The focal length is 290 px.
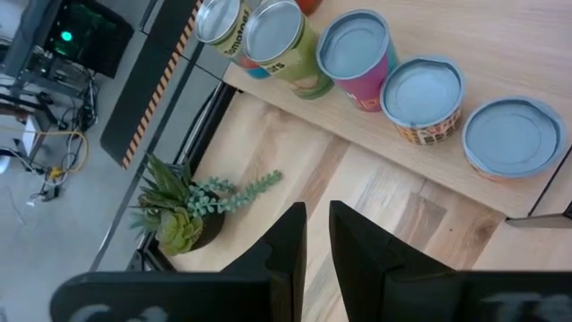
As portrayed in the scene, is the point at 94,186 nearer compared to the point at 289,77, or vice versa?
the point at 289,77

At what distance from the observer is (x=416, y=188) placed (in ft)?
1.049

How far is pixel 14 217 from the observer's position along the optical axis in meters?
2.955

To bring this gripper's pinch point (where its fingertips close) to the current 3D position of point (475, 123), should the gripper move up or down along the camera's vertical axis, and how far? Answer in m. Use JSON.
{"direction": "up", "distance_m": 0.052}

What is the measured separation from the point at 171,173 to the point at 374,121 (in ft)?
0.881

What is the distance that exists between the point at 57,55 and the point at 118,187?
1112mm

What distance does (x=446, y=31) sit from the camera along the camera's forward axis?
0.957 ft

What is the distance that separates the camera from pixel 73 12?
2155 millimetres

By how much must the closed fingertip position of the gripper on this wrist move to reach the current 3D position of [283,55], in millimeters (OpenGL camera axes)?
(-15, 121, -163)

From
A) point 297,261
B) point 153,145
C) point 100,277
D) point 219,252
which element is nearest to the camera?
point 100,277

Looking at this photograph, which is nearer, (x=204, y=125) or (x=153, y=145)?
(x=204, y=125)

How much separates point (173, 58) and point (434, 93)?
2.168m

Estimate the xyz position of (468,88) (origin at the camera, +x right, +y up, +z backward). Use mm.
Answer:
(171, 72, -272)

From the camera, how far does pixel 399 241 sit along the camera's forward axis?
0.072 m

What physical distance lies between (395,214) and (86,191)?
2.717 meters

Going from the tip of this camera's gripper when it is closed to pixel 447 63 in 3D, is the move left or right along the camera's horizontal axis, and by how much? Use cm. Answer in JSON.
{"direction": "right", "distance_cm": 11.8}

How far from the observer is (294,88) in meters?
0.336

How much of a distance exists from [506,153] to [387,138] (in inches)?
4.11

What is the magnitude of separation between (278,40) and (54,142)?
343.0cm

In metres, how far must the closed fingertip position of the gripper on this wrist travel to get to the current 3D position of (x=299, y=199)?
0.282

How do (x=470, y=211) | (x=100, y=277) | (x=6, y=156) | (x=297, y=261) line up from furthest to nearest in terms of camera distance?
(x=6, y=156)
(x=470, y=211)
(x=297, y=261)
(x=100, y=277)

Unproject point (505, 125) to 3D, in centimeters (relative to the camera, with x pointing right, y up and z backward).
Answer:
(17.3, 3.1, -22.9)

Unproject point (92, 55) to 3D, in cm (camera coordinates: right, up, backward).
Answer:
(-158.4, 87.2, -231.1)

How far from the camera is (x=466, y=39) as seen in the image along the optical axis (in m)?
0.281

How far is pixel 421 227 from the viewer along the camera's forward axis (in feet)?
1.017

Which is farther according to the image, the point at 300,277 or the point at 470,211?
the point at 470,211

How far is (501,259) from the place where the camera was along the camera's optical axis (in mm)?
270
